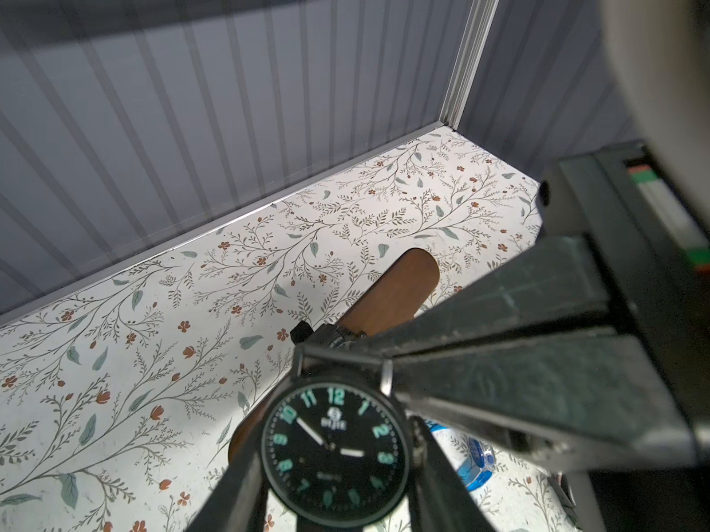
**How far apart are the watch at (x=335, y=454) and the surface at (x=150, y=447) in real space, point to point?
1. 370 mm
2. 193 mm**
1. 370 mm

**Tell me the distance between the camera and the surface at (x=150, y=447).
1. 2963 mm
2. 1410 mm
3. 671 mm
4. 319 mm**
4. 319 mm

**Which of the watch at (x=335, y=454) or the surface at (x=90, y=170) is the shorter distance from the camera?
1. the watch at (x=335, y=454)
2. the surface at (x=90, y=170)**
1. the watch at (x=335, y=454)

